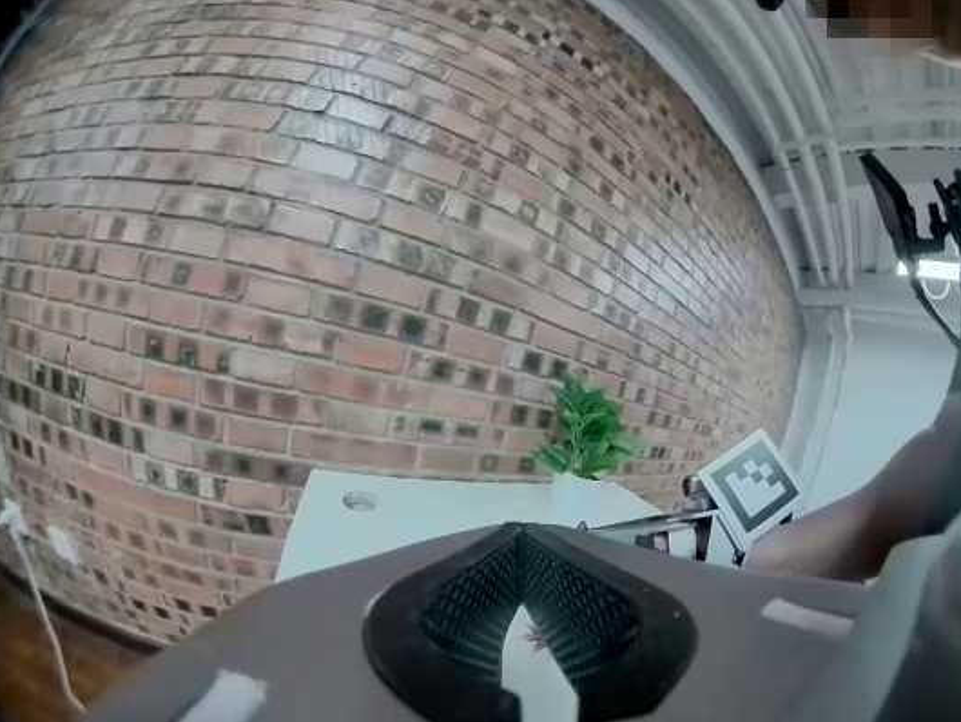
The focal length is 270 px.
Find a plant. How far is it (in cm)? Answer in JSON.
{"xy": [592, 443], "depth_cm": 52.6}
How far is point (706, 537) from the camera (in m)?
0.170
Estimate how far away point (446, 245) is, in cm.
45.1
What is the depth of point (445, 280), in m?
0.464
